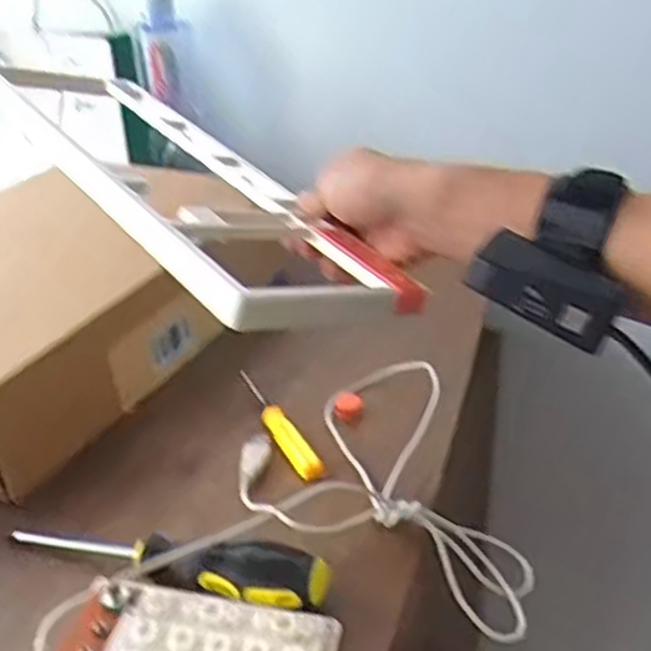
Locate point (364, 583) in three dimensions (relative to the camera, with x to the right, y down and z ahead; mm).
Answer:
(22, 145, 445)

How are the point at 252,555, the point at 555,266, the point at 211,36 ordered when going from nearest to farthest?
the point at 555,266 → the point at 252,555 → the point at 211,36

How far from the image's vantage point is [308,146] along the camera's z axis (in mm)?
921

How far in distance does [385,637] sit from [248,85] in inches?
25.99

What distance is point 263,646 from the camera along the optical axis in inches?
15.24

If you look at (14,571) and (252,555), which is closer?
(252,555)

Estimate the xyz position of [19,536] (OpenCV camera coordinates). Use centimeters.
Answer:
(-18.4, 12.7, 47.7)

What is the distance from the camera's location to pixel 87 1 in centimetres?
90.6

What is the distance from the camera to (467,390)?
22.22 inches

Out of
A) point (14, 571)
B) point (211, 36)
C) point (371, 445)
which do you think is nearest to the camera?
point (14, 571)

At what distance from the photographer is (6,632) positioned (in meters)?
0.438

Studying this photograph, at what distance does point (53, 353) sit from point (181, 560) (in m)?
0.172

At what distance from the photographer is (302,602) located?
0.415 meters

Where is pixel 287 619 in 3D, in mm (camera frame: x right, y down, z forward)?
(-19, 149, 401)

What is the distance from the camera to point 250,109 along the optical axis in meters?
0.926

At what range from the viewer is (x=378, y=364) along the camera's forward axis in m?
0.640

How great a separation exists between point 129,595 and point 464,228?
10.36 inches

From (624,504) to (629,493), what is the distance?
0.013 metres

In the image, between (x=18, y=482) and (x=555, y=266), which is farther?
(x=18, y=482)

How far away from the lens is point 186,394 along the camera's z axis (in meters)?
0.598

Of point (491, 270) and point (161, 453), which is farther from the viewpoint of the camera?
point (161, 453)

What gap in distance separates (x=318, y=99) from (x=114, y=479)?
0.486 metres

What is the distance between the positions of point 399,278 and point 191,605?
0.214 metres
